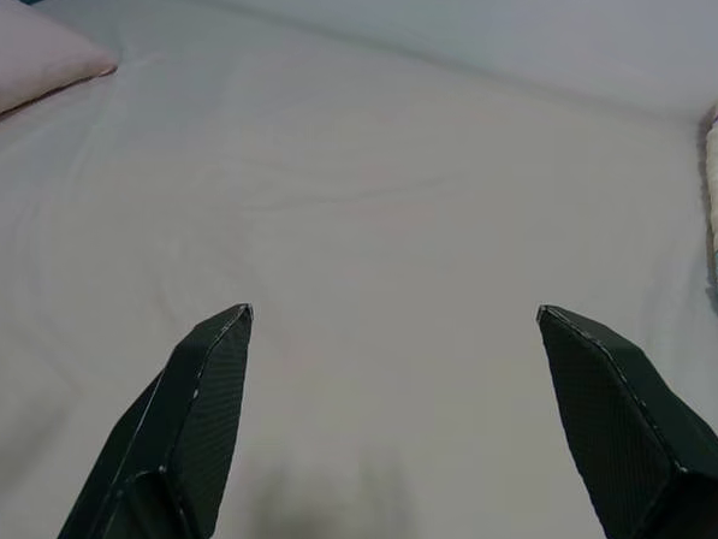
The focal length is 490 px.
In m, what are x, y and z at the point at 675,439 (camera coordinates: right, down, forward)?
(0.044, 0.024, 0.069)

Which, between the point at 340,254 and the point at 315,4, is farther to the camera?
the point at 315,4

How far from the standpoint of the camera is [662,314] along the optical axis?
485 mm

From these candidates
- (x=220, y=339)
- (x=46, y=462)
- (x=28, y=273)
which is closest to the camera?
(x=220, y=339)

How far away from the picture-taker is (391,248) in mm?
523

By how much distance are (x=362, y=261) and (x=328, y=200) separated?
104 millimetres

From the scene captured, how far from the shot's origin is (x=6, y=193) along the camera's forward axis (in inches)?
21.90

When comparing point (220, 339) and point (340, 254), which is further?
point (340, 254)

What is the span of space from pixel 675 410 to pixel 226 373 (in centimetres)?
7.4

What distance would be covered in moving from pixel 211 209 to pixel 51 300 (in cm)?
18.0

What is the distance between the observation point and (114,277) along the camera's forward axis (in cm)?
47.5

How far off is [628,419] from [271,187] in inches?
21.21

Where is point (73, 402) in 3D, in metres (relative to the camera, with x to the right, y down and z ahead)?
(-0.226, 0.105, 0.388)

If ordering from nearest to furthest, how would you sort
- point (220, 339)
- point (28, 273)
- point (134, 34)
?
point (220, 339)
point (28, 273)
point (134, 34)

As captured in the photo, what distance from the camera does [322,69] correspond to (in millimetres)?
815

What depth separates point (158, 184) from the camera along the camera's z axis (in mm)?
572

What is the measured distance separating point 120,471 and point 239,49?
2.937 feet

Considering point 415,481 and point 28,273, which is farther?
point 28,273

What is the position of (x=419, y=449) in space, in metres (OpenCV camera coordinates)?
(0.046, 0.137, 0.375)

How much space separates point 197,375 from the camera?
80 mm

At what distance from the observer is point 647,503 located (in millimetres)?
71

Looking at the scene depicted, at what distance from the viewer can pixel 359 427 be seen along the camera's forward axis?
0.384m

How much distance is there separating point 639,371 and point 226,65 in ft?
2.789
